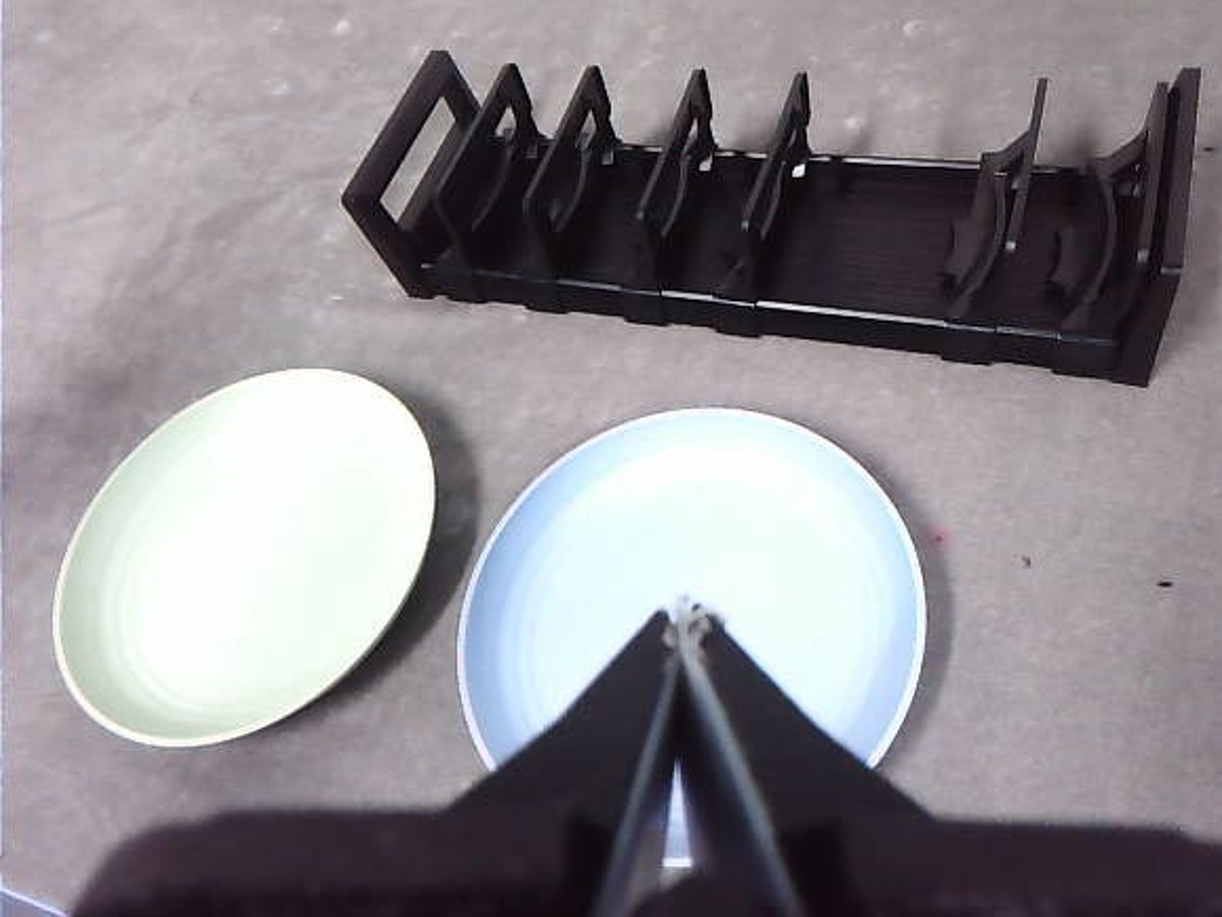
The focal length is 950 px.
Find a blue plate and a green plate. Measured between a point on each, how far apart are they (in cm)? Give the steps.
Blue plate: pixel (692, 578), depth ≈ 43.5 cm
Green plate: pixel (243, 551), depth ≈ 49.4 cm
Offset across the image ≈ 23.2 cm
Depth offset = 49.4 - 43.5 = 5.9 cm
Total distance = √(offset across the image² + depth offset²) = √(23.2² + 5.9²) = 23.9 cm
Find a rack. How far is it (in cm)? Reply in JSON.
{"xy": [780, 220], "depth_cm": 52.3}
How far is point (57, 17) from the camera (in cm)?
81.2
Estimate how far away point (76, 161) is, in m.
0.698
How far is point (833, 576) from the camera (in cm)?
42.1
